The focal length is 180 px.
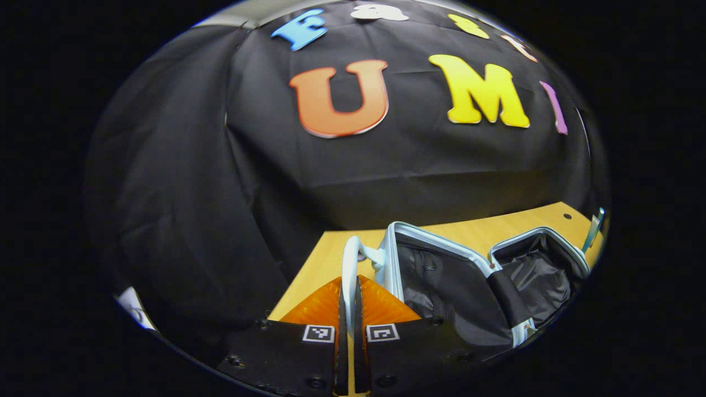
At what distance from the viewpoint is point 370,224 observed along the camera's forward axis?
556mm

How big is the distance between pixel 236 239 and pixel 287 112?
48.0cm

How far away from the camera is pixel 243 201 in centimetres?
48.9

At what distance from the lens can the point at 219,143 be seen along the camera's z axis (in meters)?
0.428

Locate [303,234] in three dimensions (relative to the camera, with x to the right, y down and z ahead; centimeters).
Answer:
(-17.5, 14.4, 59.0)

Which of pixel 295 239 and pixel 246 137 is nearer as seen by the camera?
pixel 246 137

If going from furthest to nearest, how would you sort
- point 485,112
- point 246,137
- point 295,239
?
point 295,239, point 246,137, point 485,112

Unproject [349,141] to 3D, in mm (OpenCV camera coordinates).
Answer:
(-9, -184, 474)

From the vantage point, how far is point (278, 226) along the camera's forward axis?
566mm

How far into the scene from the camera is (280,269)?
564mm

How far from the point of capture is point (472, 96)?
36.5 cm

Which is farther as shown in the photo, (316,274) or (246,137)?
(246,137)

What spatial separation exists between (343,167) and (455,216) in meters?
0.397

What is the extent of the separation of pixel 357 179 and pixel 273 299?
1.881ft

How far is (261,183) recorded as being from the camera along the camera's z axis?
0.532 metres

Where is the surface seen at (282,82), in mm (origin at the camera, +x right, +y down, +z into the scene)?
(-237, -446, 439)

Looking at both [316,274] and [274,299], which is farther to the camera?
[274,299]

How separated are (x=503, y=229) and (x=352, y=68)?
75.5cm

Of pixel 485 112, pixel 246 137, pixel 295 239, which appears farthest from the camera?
pixel 295 239

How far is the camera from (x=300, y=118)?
0.473m

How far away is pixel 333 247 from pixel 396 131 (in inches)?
16.43

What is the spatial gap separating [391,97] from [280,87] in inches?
14.32

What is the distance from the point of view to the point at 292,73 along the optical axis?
1.407 feet
